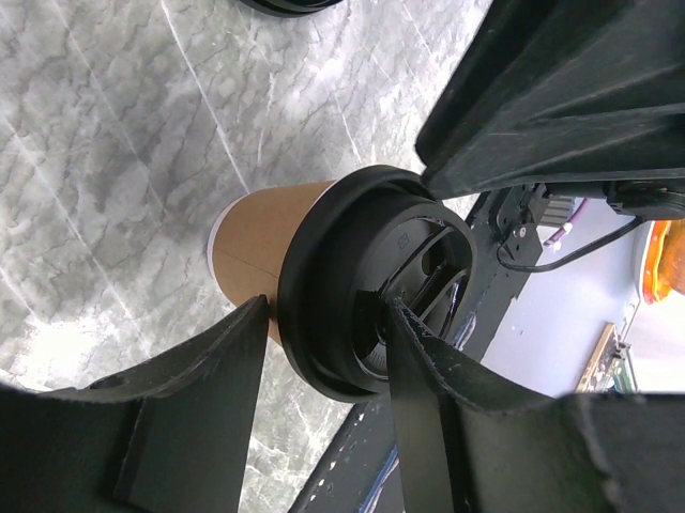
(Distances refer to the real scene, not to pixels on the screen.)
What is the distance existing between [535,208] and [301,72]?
281 mm

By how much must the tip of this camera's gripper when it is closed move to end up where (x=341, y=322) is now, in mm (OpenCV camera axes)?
(6, 1, -23)

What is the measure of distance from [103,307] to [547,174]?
7.12 inches

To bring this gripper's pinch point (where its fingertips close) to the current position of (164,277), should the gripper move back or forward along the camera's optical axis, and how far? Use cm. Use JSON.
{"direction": "forward", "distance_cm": 4.7}

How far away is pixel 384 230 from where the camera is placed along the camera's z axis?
0.13 metres

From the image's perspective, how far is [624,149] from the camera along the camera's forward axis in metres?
0.12

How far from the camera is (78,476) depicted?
0.05m

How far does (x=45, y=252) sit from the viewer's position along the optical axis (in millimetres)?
164

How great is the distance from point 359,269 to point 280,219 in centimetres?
4.1

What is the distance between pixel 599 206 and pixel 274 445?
497mm

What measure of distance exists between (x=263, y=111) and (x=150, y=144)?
0.06m

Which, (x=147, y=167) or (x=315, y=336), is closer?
(x=315, y=336)

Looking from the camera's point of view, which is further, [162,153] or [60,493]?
[162,153]

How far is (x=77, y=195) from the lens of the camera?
16.8 cm

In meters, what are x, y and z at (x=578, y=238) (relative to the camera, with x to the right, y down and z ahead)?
(0.289, -0.025, 0.506)

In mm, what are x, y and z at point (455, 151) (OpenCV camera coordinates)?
(32, -31, 118)

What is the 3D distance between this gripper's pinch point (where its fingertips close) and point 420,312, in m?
0.04

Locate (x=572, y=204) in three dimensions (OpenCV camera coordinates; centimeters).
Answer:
(25.9, -6.1, 46.7)

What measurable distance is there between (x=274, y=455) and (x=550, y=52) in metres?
0.26

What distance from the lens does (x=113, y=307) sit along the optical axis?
0.605 feet

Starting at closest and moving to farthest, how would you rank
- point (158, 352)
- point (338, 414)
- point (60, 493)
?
point (60, 493), point (158, 352), point (338, 414)

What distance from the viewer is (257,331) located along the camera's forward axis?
0.13 m

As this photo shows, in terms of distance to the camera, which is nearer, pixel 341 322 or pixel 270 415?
pixel 341 322

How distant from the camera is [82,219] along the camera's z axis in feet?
0.56

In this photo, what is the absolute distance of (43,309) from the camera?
0.17 meters

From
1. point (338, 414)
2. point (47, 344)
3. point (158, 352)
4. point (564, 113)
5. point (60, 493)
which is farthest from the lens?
point (338, 414)

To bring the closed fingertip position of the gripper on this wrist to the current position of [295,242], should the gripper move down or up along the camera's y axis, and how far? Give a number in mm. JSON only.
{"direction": "up", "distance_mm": 23}
